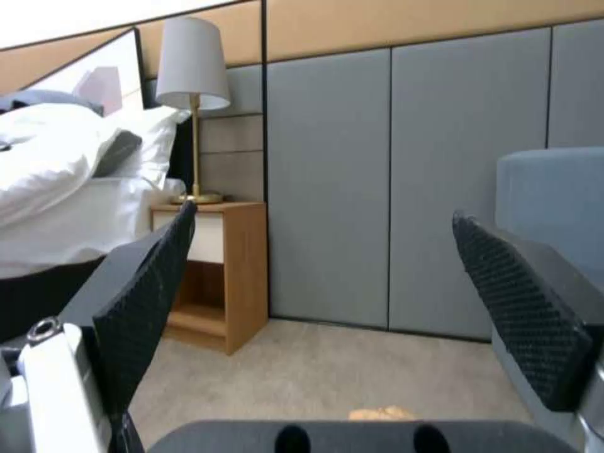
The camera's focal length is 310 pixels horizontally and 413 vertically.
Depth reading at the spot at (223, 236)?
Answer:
1.107 m
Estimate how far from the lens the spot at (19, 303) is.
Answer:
0.828 m
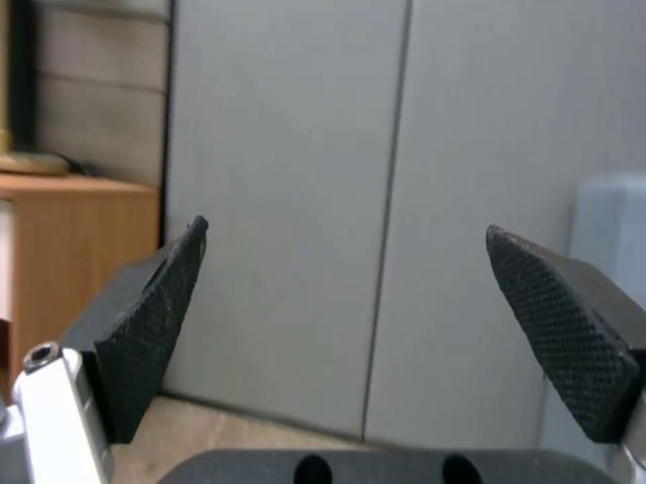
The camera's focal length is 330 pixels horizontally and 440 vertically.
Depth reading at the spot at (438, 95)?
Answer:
0.711 m
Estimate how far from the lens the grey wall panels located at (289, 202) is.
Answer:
0.776 m
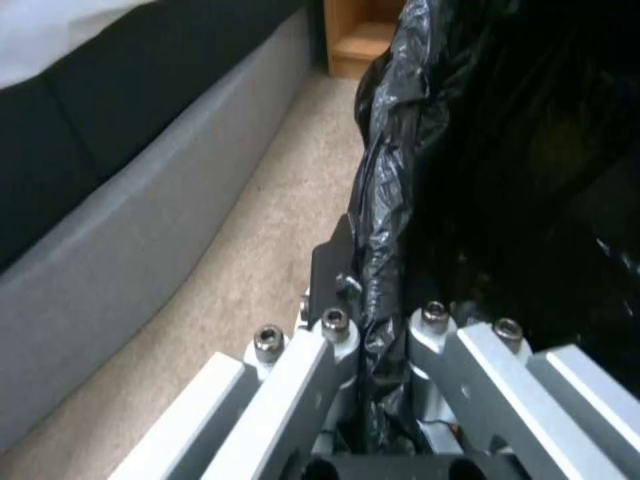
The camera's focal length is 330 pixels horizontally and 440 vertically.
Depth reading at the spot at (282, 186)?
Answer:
0.714 m
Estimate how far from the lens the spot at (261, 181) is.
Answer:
0.733 m
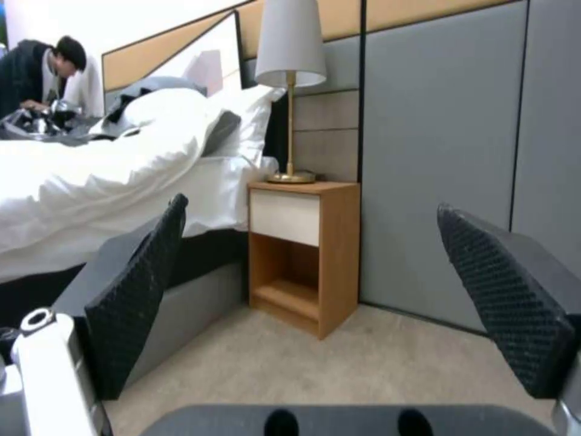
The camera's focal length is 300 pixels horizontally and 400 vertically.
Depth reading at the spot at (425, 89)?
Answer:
1.121 m
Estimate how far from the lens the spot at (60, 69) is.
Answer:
2.396 m
